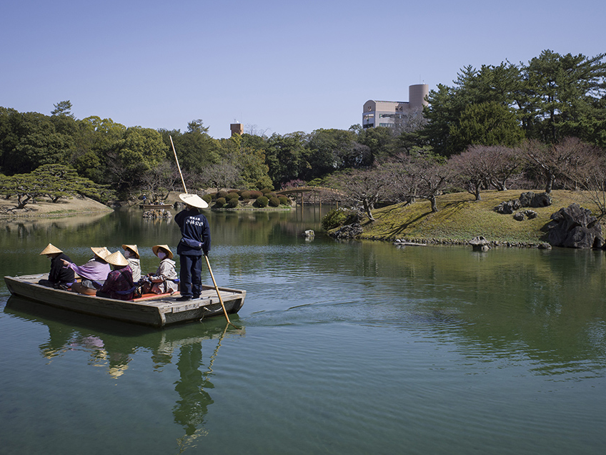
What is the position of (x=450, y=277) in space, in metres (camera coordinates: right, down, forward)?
(4.25, 1.45, 14.65)

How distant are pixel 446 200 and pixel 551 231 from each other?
749cm

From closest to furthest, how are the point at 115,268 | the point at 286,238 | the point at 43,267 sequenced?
1. the point at 115,268
2. the point at 43,267
3. the point at 286,238

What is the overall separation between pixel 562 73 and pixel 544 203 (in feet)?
61.0

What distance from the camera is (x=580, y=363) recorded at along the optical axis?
23.6 ft

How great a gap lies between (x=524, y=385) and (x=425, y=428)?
73.4 inches

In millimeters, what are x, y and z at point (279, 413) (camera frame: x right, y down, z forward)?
(-248, 2026, 5681)

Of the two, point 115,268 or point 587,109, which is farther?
point 587,109

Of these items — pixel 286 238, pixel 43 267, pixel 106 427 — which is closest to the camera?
pixel 106 427

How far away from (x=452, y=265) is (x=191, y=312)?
35.2 ft

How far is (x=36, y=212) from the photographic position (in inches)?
1716

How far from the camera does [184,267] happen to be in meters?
9.17

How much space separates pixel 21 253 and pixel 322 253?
36.2 feet

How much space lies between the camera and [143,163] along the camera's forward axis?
59.4 m

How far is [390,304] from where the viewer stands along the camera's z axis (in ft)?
36.5

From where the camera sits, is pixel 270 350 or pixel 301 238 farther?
pixel 301 238

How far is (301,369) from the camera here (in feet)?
23.0

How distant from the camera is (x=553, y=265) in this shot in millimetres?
17505

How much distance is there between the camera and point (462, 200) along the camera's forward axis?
2978 centimetres

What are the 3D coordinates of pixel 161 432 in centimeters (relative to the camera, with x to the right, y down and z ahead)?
(-142, 208, 535)

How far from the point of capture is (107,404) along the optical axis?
6.06 m

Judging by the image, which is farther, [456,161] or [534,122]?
[534,122]

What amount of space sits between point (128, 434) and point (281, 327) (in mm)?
4202
